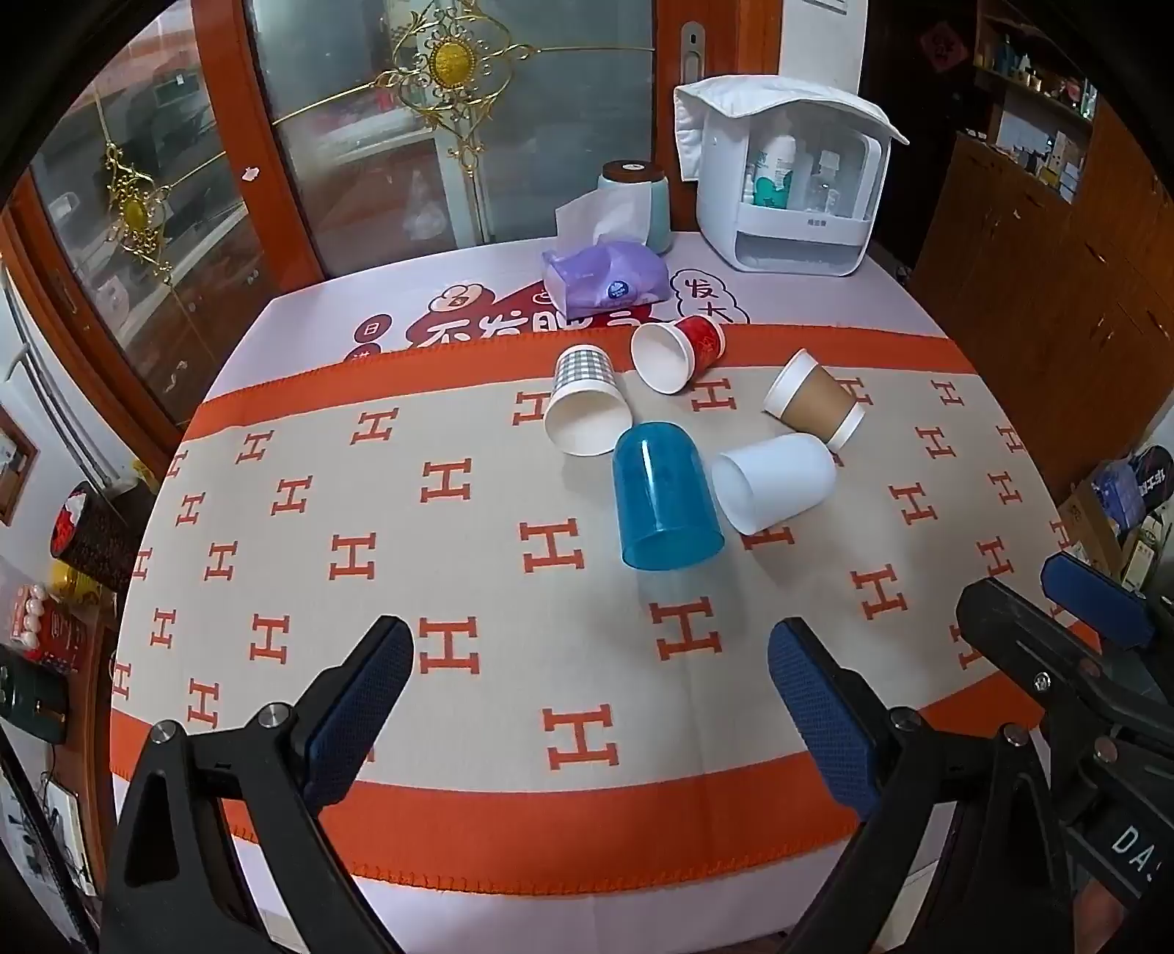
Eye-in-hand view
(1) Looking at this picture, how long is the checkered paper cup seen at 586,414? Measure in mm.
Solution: 98 mm
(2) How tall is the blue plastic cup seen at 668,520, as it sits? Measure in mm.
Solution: 62 mm
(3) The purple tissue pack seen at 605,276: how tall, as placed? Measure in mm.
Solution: 67 mm
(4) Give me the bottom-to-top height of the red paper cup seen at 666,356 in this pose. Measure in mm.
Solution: 70 mm
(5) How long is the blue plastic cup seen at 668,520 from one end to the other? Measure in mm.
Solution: 110 mm
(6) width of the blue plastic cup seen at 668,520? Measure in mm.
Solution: 67 mm
